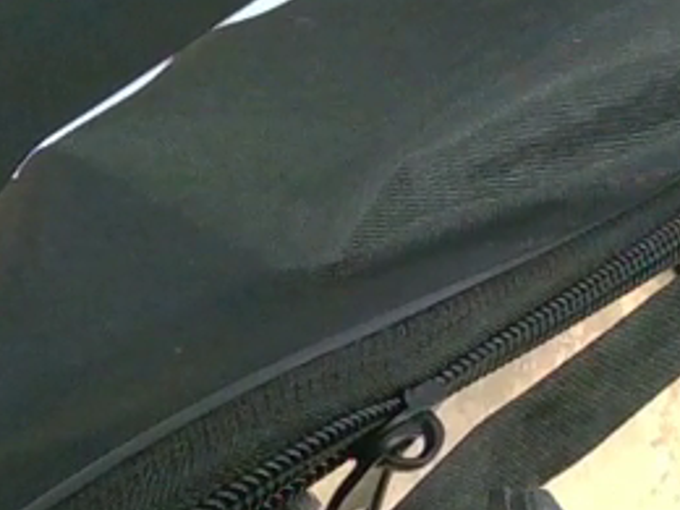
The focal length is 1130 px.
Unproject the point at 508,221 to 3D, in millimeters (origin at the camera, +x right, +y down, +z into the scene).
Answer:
(24, -5, 159)

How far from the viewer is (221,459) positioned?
11.6 cm

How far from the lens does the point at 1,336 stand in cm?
13.4

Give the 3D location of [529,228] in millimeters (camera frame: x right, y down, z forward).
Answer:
(27, -4, 159)

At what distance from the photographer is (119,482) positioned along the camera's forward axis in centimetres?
10.8

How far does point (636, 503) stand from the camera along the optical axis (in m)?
0.392

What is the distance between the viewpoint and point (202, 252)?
0.147 m

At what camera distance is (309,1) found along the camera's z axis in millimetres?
188

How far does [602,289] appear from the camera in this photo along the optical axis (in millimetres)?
160

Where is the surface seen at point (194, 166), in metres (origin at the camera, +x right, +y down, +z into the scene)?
(-0.019, -0.012, 0.158)

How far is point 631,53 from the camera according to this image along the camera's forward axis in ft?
0.592

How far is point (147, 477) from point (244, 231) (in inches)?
1.85

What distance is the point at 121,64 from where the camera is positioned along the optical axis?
0.797 ft
